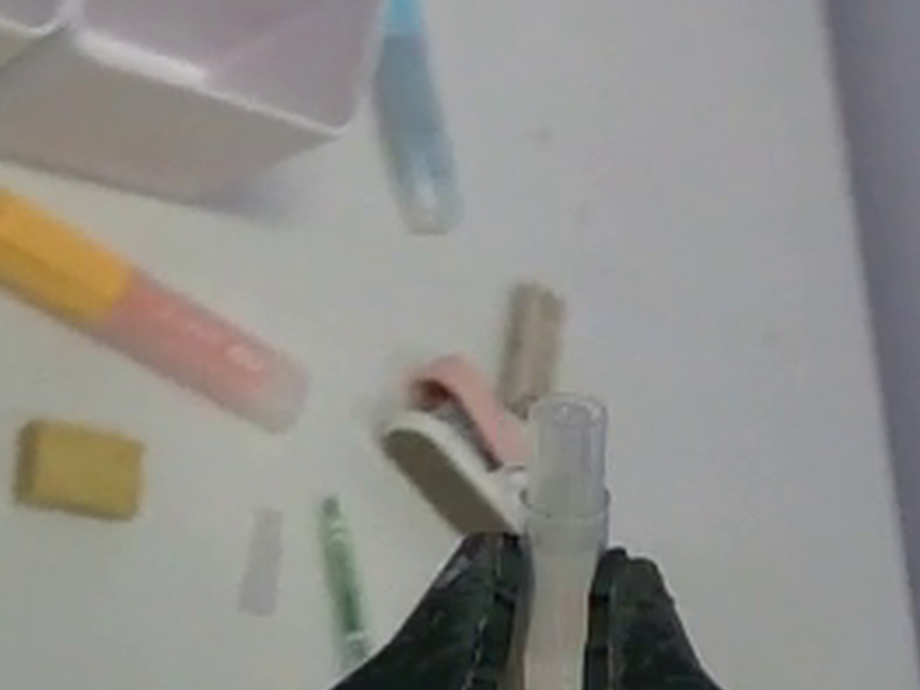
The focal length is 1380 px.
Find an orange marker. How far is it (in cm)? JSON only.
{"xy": [12, 243], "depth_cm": 37.5}
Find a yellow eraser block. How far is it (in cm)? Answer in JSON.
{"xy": [75, 471], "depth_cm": 38.3}
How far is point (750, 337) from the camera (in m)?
0.737
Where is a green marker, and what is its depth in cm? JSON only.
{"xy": [348, 597], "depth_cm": 46.8}
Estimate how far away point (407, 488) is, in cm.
50.2
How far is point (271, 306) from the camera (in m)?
0.471
